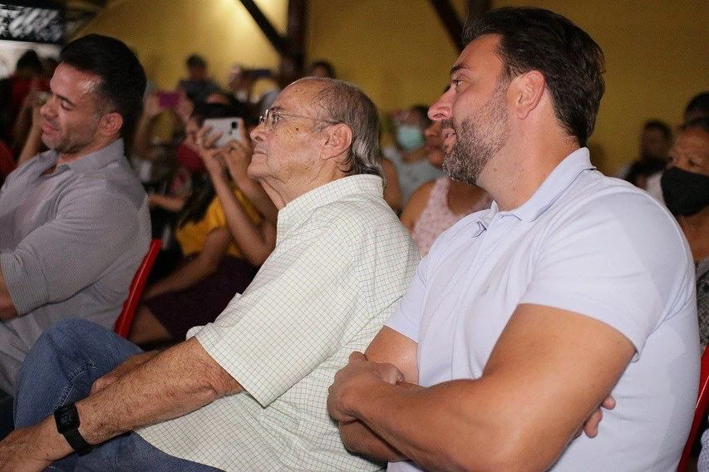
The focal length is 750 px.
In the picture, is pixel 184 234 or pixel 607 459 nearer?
pixel 607 459

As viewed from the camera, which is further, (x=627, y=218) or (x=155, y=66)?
(x=155, y=66)

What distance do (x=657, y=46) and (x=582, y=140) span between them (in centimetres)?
640

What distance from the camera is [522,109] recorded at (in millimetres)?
1363

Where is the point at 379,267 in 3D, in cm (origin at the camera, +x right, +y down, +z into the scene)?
(5, 7, 163)

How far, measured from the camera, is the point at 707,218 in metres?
2.77

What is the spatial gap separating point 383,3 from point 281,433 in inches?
311

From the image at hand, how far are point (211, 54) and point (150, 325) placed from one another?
25.7ft

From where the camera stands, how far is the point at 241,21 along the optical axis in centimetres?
1001

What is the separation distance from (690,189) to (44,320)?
227cm

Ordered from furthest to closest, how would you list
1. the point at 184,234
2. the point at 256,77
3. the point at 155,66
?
the point at 155,66 > the point at 256,77 > the point at 184,234

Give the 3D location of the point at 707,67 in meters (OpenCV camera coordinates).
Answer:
(3.20, -1.53, 6.85)

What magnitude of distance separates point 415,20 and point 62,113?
21.9 feet

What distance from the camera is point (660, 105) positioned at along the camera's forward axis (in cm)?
709

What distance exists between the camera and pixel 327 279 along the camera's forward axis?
5.03ft

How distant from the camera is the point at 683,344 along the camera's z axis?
1.19 m

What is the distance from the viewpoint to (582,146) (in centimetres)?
142

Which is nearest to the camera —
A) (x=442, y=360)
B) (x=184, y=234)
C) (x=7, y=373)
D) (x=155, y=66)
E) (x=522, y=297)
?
(x=522, y=297)

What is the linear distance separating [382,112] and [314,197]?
692 cm

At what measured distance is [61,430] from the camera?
157 cm

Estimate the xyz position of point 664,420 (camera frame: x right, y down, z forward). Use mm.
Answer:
(491, 292, 1196)

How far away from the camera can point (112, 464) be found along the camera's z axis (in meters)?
1.67

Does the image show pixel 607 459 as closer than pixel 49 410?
Yes
